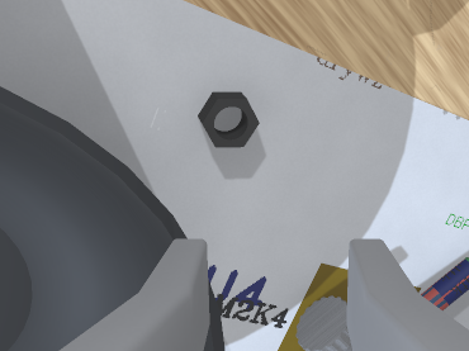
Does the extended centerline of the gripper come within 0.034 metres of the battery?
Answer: No.
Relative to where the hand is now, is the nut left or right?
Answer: left
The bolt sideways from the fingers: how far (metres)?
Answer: right by 0.018
